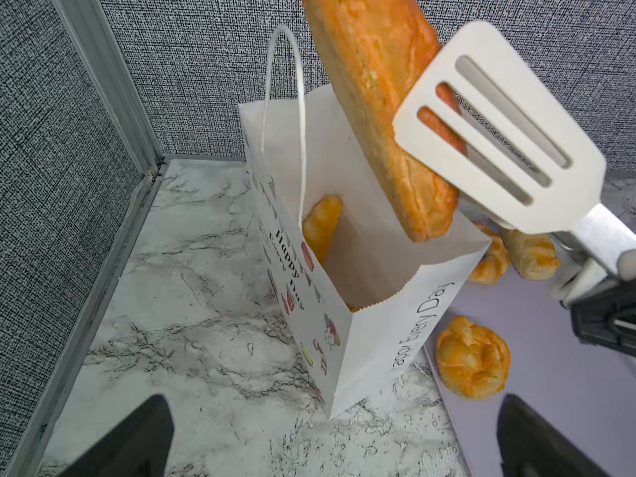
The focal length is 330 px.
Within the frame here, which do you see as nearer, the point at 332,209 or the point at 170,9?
the point at 332,209

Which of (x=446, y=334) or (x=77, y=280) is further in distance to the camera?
(x=77, y=280)

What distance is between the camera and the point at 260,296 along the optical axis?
19.45 inches

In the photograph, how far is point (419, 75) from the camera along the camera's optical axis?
0.135 m

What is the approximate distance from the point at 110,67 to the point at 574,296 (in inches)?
25.97

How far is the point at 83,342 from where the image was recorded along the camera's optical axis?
489 mm

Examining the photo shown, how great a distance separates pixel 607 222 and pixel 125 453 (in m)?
0.183

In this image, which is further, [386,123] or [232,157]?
[232,157]

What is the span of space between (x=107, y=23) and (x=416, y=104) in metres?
0.572

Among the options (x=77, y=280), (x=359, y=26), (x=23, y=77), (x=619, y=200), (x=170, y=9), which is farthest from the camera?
(x=619, y=200)

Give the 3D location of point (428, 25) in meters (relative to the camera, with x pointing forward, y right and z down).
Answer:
(0.131, 0.045, -0.082)

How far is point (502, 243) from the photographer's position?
516 millimetres

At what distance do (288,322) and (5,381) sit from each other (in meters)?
0.340

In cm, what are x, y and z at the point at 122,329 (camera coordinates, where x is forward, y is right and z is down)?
(46.6, -26.4, 11.4)

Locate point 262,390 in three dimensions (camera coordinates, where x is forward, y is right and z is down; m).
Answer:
(0.424, -0.068, 0.175)

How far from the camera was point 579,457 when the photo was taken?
76 millimetres

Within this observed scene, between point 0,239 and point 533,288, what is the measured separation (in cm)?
71.1

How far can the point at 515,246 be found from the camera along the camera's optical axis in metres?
0.511

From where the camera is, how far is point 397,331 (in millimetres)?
289

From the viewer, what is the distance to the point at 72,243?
1.683ft

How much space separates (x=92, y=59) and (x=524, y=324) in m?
0.749

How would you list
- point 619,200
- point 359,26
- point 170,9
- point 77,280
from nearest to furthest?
point 359,26, point 170,9, point 77,280, point 619,200

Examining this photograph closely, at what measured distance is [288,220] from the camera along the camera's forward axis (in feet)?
0.769
